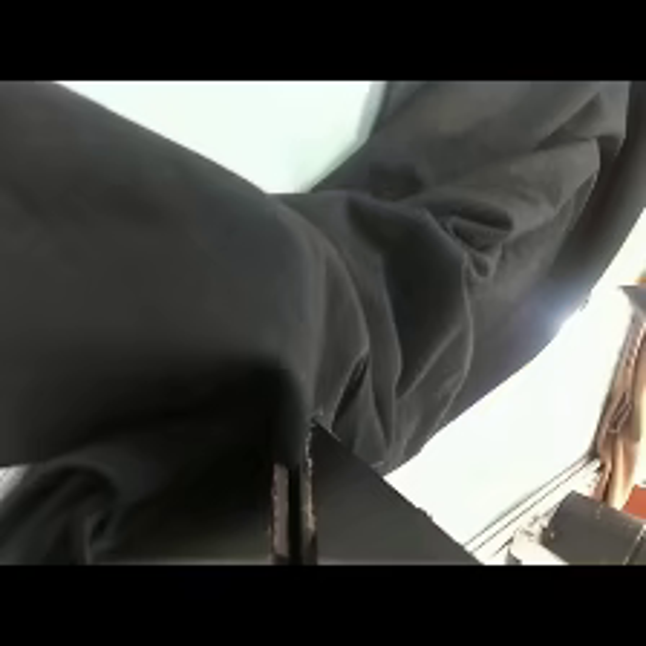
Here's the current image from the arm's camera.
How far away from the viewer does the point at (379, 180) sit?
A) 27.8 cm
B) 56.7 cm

A) 27.8 cm

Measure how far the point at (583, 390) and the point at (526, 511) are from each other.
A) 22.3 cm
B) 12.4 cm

B) 12.4 cm

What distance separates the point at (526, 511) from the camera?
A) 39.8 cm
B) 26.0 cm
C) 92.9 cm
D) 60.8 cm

D) 60.8 cm

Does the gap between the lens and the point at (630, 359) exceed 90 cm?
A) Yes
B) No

B) No

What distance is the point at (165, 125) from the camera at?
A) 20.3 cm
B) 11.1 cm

A) 20.3 cm

